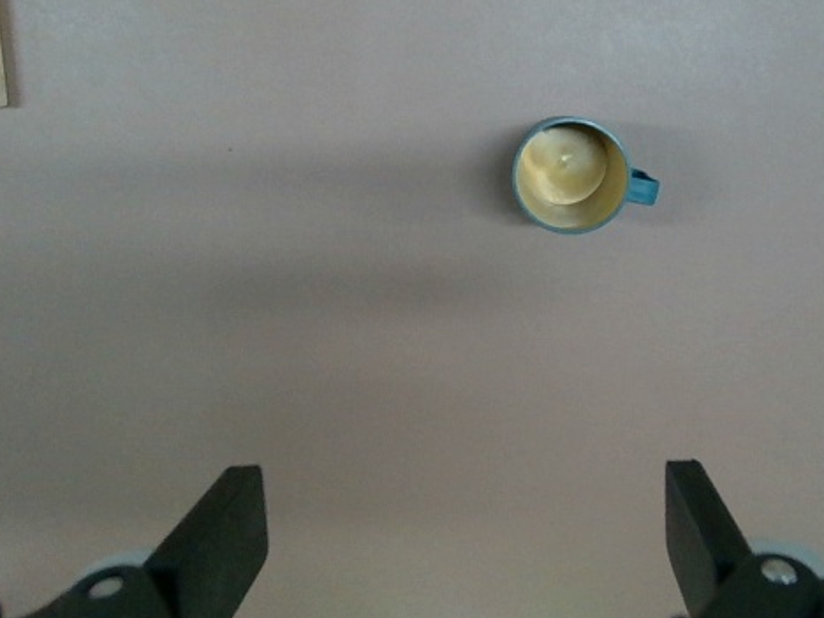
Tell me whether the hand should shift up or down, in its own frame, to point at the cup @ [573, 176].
Up.
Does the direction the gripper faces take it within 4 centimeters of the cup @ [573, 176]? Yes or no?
No.
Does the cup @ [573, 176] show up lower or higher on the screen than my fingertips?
Higher.
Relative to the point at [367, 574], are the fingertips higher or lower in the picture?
Higher.
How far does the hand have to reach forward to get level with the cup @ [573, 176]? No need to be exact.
Approximately 41 centimeters.
